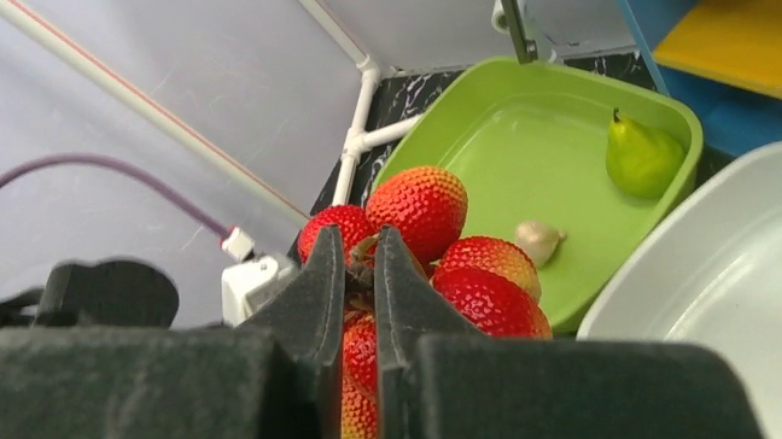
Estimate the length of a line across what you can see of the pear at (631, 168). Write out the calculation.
Real size ≈ 6.9 cm
Edge pixels: (621, 191), (652, 127)
Apparent size = √((652 − 621)² + (191 − 127)²) = 71 px
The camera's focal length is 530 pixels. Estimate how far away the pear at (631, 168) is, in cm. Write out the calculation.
Distance = focal length × real size / apparent size = 530 × 6.9 / 71 = 51.5 cm
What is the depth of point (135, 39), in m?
0.766
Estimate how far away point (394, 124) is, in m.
0.863
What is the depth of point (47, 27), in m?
0.532
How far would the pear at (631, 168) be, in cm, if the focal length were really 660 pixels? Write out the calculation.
Distance = focal length × real size / apparent size = 660 × 6.9 / 71 = 64.1 cm
